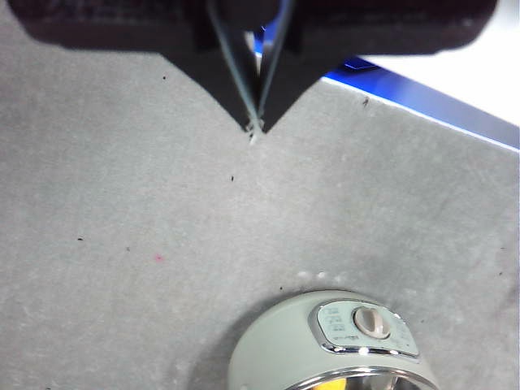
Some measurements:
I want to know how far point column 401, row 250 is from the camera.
0.460 meters.
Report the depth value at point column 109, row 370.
0.493 meters.
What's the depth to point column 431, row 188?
0.429 meters.
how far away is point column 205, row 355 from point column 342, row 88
0.382 meters.
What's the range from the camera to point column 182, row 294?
0.456 meters.
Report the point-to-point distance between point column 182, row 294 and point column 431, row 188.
0.325 meters.
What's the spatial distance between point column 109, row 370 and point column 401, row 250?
0.412 meters.
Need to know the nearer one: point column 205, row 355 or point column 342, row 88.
Point column 342, row 88.
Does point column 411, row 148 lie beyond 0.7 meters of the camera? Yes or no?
No.
